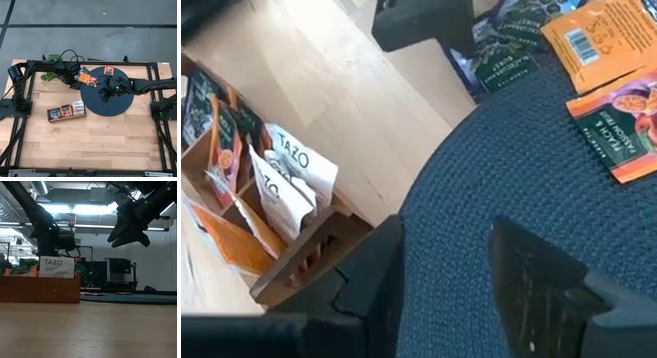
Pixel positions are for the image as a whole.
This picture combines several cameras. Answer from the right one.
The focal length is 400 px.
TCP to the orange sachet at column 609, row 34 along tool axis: 19.8 cm
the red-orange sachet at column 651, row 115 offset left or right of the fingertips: 13.7 cm to the right
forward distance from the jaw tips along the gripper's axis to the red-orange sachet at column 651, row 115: 14.9 cm
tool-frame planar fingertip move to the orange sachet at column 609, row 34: 12.6 cm to the right and 4.7 cm up
